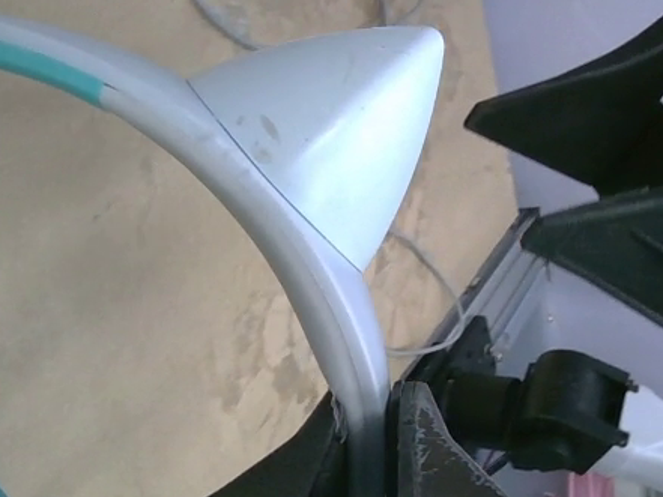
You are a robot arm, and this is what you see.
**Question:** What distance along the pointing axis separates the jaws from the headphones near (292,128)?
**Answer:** 1.6 centimeters.

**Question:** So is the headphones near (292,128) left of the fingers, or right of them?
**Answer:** Left.

